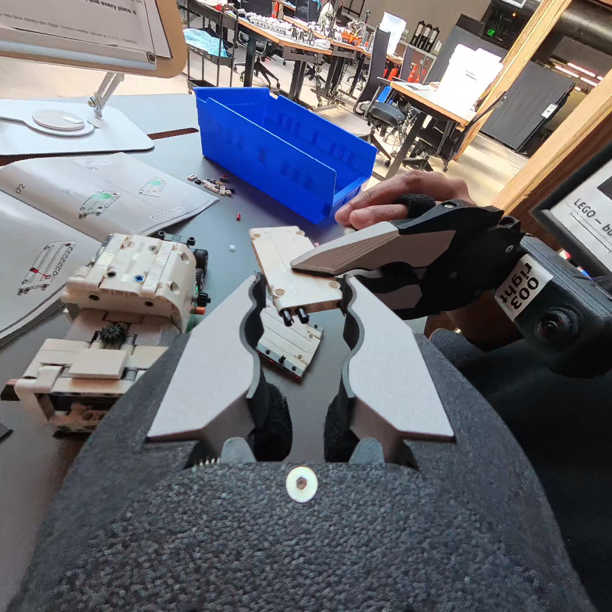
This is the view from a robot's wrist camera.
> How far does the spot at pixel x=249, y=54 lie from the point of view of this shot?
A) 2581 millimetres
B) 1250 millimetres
A
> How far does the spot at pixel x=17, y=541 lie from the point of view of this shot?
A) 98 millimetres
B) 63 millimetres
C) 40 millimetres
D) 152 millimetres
D
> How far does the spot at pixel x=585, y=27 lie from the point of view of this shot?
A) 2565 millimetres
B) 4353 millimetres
B
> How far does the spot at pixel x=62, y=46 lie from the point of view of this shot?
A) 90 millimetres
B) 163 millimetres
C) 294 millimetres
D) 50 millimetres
C
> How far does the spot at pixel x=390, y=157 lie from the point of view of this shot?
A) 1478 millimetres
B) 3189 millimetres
B
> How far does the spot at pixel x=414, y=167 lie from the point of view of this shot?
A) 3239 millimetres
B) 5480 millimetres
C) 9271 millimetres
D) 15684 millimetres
A
